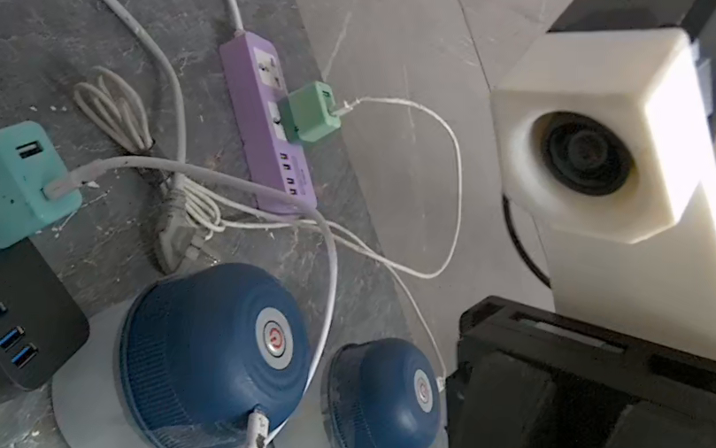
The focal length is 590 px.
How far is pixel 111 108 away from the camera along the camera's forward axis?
1.268 feet

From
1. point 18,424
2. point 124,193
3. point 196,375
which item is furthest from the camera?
point 124,193

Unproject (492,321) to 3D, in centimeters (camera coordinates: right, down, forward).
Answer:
(3.6, 2.4, 15.5)

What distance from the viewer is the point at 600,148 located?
0.346 feet

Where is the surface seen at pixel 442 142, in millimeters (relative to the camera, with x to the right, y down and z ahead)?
(111, -98, 756)

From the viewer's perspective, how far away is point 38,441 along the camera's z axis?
12.05 inches

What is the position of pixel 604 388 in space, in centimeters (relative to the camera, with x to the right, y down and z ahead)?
(5.4, 3.3, 12.5)

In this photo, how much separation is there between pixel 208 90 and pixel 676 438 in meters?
0.48

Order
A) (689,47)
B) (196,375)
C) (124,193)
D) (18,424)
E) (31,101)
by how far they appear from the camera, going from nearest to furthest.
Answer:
1. (689,47)
2. (196,375)
3. (18,424)
4. (31,101)
5. (124,193)

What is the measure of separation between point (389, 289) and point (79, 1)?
43.3 cm

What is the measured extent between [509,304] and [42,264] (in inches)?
9.43

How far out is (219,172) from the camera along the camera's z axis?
1.633ft

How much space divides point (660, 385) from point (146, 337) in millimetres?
226

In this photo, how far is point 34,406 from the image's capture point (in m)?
0.31

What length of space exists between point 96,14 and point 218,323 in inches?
10.49

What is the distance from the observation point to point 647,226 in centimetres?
10.5

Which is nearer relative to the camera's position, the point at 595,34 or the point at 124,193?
the point at 595,34

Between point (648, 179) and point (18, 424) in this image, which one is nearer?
point (648, 179)

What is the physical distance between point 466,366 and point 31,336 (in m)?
0.22

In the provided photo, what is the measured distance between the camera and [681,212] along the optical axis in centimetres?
10.2

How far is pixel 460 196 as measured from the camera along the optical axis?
75.6 centimetres

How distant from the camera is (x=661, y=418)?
112mm

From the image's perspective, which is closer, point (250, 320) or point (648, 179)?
point (648, 179)
